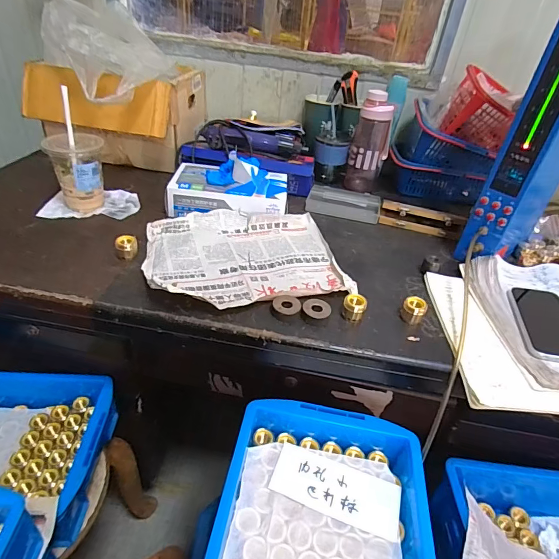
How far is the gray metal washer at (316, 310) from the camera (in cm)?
55.2
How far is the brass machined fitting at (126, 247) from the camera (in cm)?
61.4
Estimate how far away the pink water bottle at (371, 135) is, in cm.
88.6
